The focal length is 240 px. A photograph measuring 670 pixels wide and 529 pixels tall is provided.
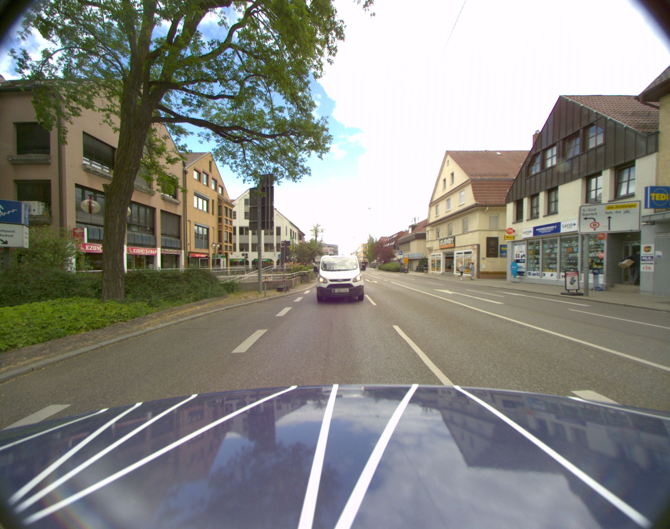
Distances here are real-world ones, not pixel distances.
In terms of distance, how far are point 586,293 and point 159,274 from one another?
20.7 m

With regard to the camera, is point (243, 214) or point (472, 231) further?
point (243, 214)

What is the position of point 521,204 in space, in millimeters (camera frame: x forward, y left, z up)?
(18424, -14498, 4855)

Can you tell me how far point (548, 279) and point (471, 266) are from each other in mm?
6286

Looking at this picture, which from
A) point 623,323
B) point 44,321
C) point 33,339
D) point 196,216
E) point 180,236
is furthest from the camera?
point 196,216

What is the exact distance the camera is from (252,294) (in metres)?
13.2

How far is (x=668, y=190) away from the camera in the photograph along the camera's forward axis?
9681mm

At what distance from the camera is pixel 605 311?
821cm

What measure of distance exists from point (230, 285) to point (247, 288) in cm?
99

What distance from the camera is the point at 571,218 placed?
1381cm

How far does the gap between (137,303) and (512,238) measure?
2307cm

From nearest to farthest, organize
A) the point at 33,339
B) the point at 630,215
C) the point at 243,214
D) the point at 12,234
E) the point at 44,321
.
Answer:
the point at 33,339
the point at 44,321
the point at 12,234
the point at 630,215
the point at 243,214

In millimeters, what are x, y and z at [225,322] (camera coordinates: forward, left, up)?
(7143, 3383, -1670)

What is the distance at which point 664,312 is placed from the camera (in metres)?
7.55

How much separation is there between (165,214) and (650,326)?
2875 cm

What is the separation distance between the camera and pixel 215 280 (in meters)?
11.6

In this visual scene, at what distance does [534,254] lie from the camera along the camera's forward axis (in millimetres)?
16930

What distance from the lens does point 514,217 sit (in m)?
18.3

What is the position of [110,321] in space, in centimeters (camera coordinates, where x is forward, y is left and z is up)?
(565, 543, -130)

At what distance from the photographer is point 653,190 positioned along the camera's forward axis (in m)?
9.61

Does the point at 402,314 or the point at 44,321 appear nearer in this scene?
the point at 44,321

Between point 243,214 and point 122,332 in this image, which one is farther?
point 243,214

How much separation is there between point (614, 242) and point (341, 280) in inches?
569
